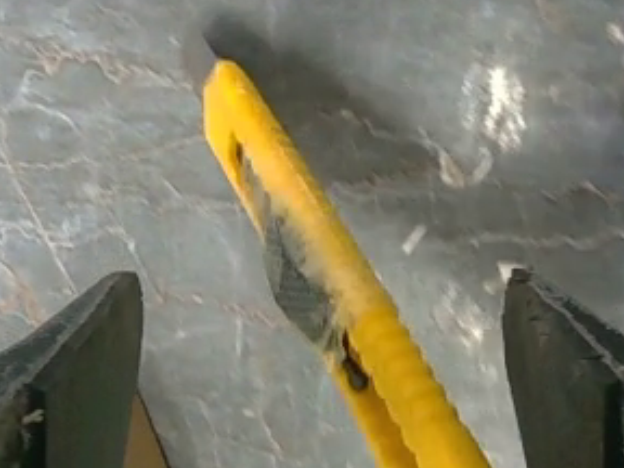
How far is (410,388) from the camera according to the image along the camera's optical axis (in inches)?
5.44

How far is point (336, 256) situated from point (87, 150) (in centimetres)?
9.9

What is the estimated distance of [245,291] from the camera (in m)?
0.21

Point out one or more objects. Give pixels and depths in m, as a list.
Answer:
- yellow utility knife (352,365): 0.148 m

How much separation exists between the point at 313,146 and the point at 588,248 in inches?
2.51

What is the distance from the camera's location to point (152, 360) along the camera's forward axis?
22.9 cm

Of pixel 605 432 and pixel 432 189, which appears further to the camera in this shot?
pixel 432 189

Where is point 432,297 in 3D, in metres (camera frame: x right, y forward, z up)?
(0.026, 0.182, -0.013)

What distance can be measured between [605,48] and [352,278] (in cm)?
6.3

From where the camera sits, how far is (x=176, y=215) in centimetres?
21.4

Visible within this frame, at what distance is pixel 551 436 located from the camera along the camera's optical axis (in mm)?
120

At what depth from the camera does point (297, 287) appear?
0.521ft

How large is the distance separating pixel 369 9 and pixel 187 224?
0.07 metres

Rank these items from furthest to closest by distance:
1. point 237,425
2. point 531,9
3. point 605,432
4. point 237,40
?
point 237,425 → point 237,40 → point 531,9 → point 605,432

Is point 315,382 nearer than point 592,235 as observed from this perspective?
No

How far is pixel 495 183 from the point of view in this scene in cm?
16.9

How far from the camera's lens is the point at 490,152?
0.551 ft

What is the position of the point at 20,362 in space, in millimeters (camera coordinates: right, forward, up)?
(-36, 106, -16)
